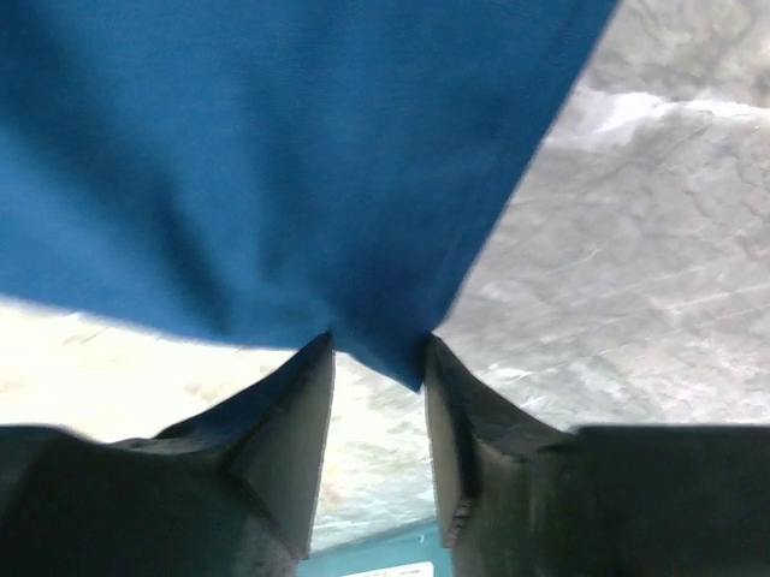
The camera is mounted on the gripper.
The sideways correction needed to align the end effector with the blue cloth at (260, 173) is 2.7 cm left.
The blue cloth lies at roughly 11.2 cm from the camera.
